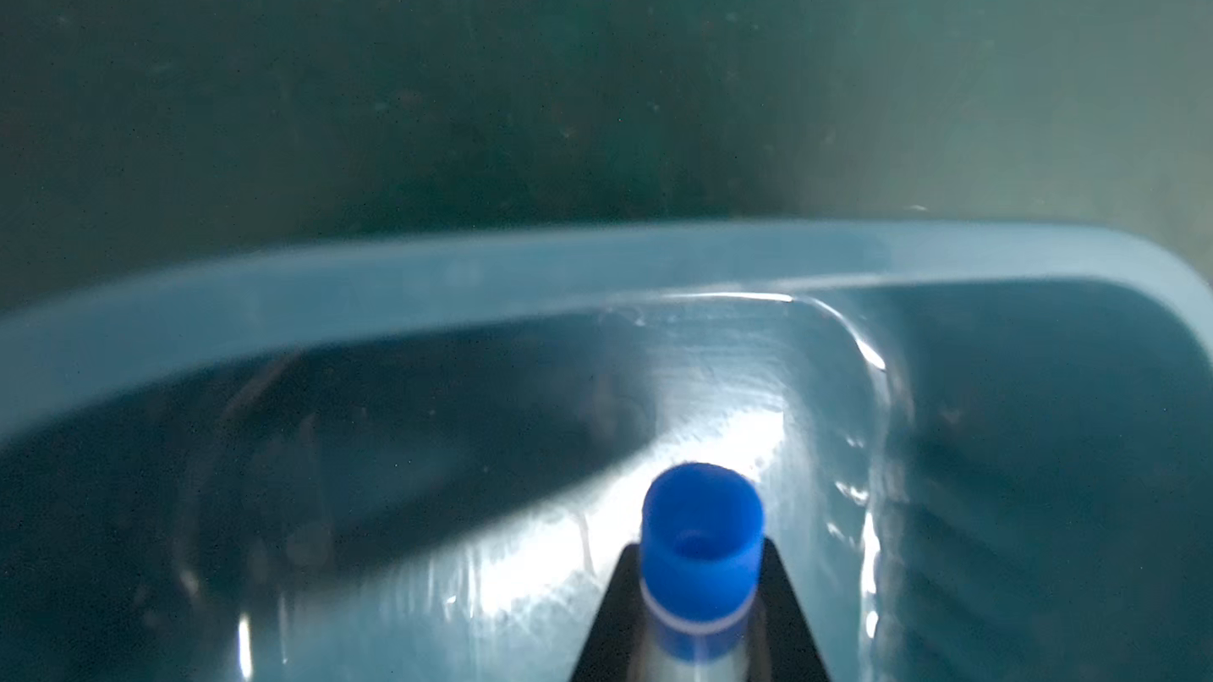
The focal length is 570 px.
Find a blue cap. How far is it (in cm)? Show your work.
Location: (703, 506)
Edges: (640, 545), (761, 553)
Size in the image = sqrt((761 - 640)^2 + (553 - 545)^2) = 121 px
Actual size ≈ 1.4 cm
Distance = focal length * actual size / size in the image = 570 * 1.4 / 121 = 6.6 cm
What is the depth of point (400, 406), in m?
0.10
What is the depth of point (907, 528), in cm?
13.1
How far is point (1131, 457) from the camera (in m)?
0.09
